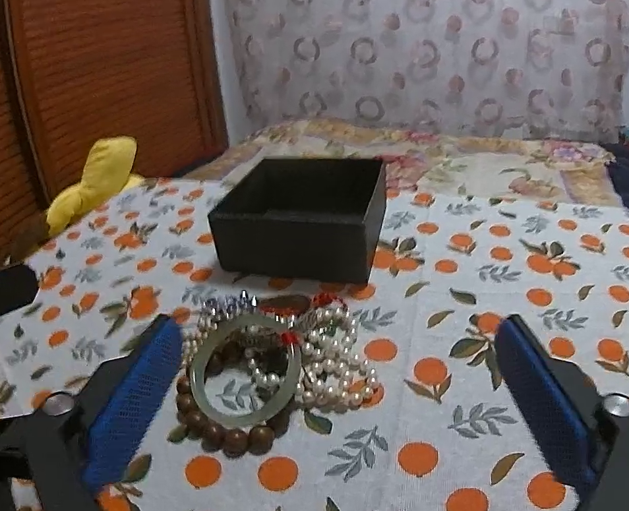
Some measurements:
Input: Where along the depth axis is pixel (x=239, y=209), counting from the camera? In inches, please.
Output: 14.4 in
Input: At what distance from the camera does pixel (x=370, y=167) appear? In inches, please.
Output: 15.1 in
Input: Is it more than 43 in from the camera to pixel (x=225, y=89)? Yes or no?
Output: yes
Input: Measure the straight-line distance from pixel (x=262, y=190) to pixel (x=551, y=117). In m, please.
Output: 1.979 m
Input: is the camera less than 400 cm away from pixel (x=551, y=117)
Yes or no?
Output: yes
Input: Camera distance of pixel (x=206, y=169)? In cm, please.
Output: 121.9 cm
